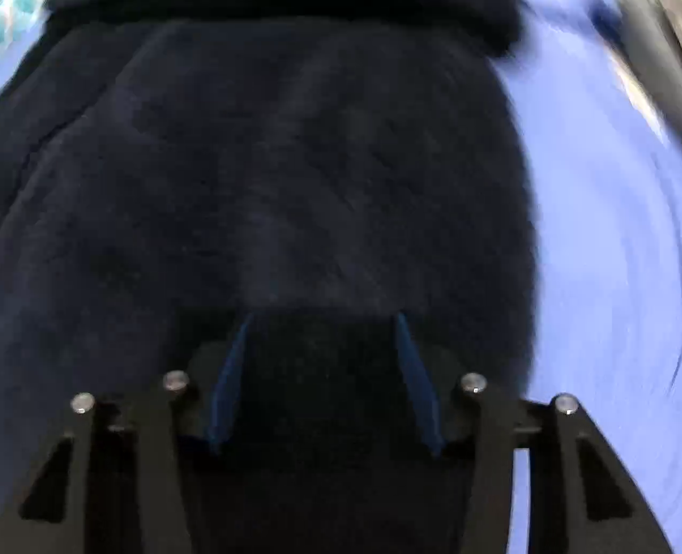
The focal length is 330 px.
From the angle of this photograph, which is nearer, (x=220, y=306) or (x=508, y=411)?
(x=508, y=411)

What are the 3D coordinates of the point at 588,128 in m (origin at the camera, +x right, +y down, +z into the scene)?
(0.174, -0.097, 0.164)

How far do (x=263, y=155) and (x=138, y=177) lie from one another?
0.07 m

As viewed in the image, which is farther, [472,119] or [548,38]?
[548,38]

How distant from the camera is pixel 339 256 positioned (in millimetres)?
134

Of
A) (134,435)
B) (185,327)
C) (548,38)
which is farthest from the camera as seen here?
(548,38)

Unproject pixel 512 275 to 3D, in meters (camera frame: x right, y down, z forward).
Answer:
(0.077, 0.001, 0.135)

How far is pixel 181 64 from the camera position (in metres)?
0.15

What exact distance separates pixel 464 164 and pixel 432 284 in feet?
0.21

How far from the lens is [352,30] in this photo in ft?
0.53

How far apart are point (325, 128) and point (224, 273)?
0.08 m

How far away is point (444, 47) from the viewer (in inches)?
6.43

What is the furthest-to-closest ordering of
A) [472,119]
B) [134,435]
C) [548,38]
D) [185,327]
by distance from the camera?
[548,38], [472,119], [185,327], [134,435]

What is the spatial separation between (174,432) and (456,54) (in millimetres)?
230

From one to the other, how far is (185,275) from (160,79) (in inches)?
4.95

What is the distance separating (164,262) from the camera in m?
0.13

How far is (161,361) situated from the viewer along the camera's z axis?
0.396ft

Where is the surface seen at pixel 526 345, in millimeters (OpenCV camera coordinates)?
(81, 31, 127)

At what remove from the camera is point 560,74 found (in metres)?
0.18

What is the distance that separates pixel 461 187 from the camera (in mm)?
144

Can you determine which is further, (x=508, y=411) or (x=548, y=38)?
(x=548, y=38)

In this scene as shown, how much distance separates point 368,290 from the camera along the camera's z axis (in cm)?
13.1

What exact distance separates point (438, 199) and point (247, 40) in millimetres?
149
